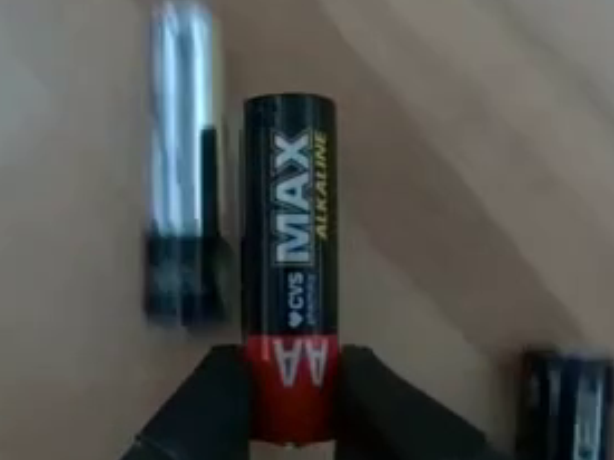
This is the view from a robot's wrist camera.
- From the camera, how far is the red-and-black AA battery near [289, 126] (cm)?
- 10 centimeters
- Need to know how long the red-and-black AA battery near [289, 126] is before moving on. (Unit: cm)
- 5 centimeters
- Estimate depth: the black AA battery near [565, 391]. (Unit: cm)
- 11 centimeters
